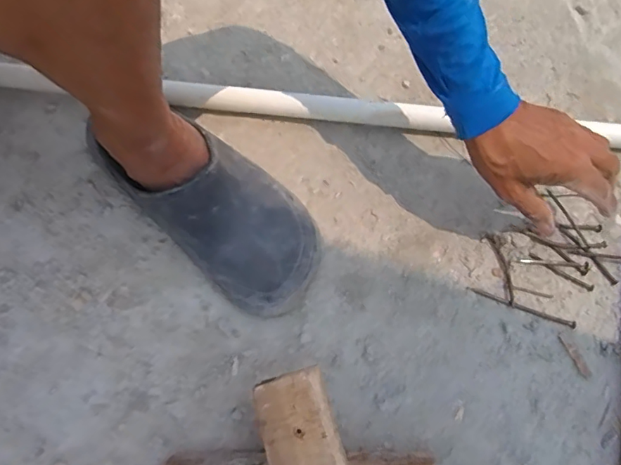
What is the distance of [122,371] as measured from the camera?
0.466 m

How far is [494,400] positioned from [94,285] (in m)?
0.389

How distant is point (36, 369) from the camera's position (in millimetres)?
469

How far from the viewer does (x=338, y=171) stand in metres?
0.533

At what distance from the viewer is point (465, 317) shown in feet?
1.537

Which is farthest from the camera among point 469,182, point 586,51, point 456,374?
point 586,51

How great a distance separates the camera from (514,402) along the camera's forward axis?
0.440 meters

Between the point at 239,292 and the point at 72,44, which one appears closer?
the point at 72,44

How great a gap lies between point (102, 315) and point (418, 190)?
0.333 meters

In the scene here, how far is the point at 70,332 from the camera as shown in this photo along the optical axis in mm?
479

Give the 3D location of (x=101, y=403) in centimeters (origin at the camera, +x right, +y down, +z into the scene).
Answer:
(-18.3, 15.1, 45.5)

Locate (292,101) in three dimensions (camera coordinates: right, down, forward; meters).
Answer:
(-0.018, -0.140, 0.536)

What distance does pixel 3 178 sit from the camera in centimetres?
53.8

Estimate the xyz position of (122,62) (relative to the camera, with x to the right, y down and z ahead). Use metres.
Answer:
(-0.098, -0.089, 0.270)

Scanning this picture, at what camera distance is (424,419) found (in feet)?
1.428

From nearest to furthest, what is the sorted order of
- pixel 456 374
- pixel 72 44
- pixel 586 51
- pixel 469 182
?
pixel 72 44, pixel 456 374, pixel 469 182, pixel 586 51

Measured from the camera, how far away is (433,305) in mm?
474

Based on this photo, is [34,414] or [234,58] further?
[234,58]

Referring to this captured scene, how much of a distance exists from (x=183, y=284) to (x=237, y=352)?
0.290 feet

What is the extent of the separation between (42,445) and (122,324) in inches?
4.55

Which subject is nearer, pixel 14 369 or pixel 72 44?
pixel 72 44

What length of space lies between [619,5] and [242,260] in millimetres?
575

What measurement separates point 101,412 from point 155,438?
0.054 metres
